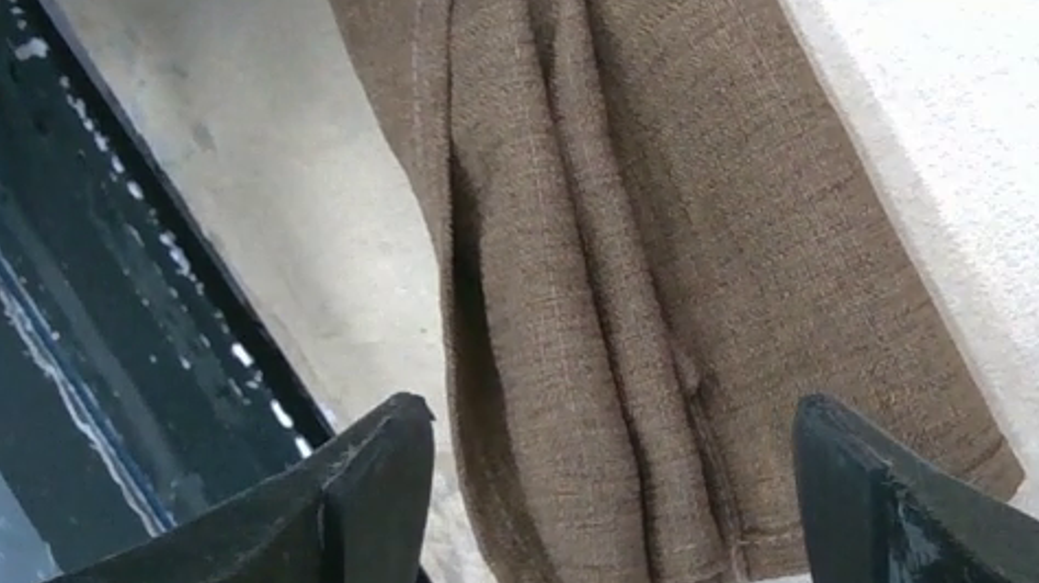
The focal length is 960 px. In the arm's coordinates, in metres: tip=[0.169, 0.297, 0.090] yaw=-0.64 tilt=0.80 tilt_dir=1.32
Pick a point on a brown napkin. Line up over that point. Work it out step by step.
Brown napkin: pixel (684, 283)
Spot straight below the gripper: (731, 331)
Error right in the picture ≈ -0.011 m
Error up in the picture ≈ 0.010 m
Picture right, in the arm's axes = (cos(yaw), sin(yaw)) = (cos(-0.64), sin(-0.64)) = (0.802, -0.597)
Picture up, in the arm's axes = (-sin(yaw), cos(yaw)) = (0.597, 0.802)
Move = error right × picture right + error up × picture up = -0.011 × (0.802, -0.597) + 0.010 × (0.597, 0.802) = (-0.003, 0.015) m
New position = tip + move = (0.169, 0.297) + (-0.003, 0.015) = (0.166, 0.312) m
Distance to move = √((-0.003)² + 0.015²) = 0.015 m
Lined up to begin with (within 0.02 m)? 0.015 < 0.02, so yes
